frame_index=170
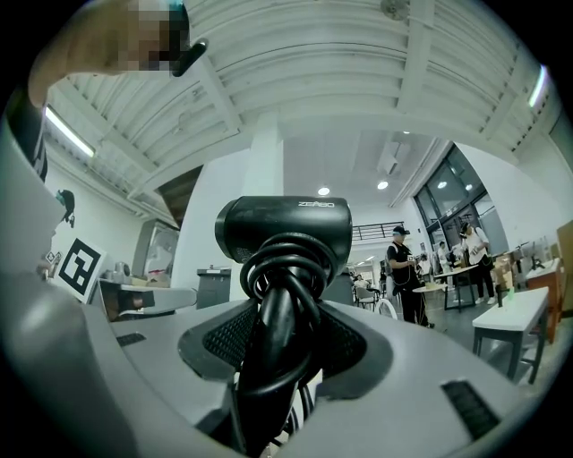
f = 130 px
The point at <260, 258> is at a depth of 0.095 m.
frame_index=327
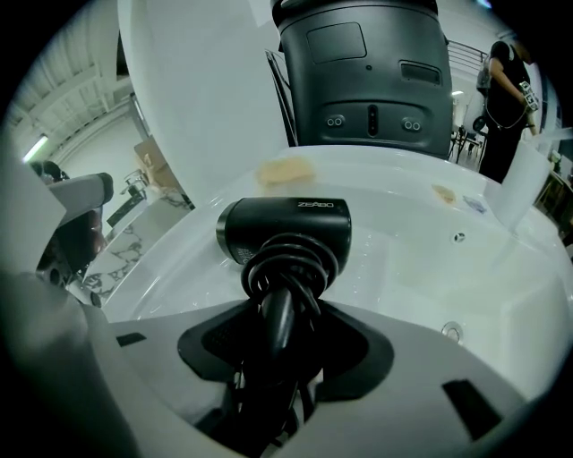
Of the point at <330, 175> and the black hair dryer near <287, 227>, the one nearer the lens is the black hair dryer near <287, 227>.
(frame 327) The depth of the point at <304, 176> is 0.205 m.
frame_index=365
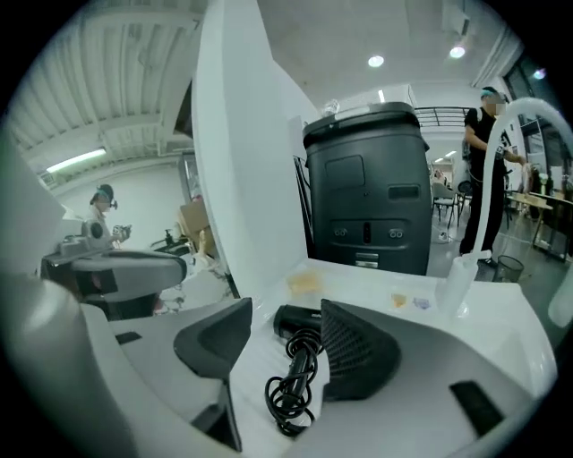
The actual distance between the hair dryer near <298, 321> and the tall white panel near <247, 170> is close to 0.361 m.
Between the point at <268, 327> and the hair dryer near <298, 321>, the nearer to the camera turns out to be the hair dryer near <298, 321>.
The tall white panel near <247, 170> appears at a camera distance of 0.316 m.
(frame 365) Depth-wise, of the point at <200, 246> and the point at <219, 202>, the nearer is the point at <219, 202>.
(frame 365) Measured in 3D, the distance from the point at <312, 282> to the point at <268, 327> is 0.175 m.
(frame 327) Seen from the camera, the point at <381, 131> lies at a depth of 0.298 m.
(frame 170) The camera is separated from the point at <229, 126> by 1.128 m.
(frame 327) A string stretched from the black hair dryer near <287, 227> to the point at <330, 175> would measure 0.141 m.
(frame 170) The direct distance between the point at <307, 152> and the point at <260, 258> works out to 5.365 m.
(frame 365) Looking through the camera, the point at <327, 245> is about 0.651 m away.
